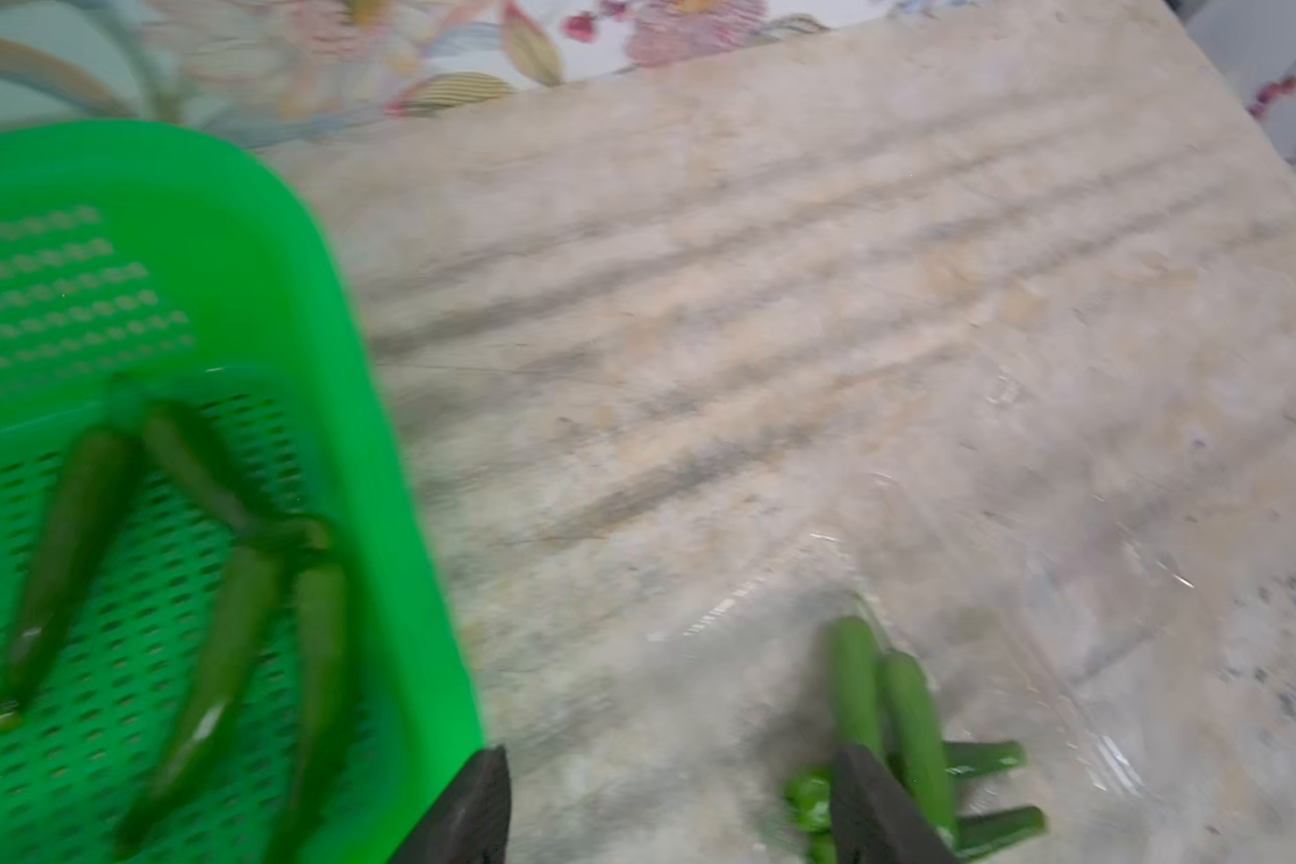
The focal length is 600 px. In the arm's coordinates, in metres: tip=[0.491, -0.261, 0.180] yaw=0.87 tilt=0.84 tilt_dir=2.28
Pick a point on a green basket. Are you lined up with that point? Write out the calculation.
Green basket: pixel (44, 262)
Spot straight below the gripper: (605, 723)
Offset right in the picture ~ -0.198 m
Offset up in the picture ~ 0.139 m
Picture right, in the arm's axes = (cos(yaw), sin(yaw)) = (cos(0.87), sin(0.87)) = (0.645, 0.764)
Picture up, in the arm's axes = (-sin(yaw), cos(yaw)) = (-0.764, 0.645)
Move = offset right * picture right + offset up * picture up = -0.198 * (0.645, 0.764) + 0.139 * (-0.764, 0.645) = (-0.234, -0.062) m
New position = tip + move = (0.491, -0.261) + (-0.234, -0.062) = (0.257, -0.323) m
Distance to move = sqrt((-0.234)**2 + (-0.062)**2) = 0.242 m
Lined up (within 0.02 m)? 0.242 >= 0.02, so no
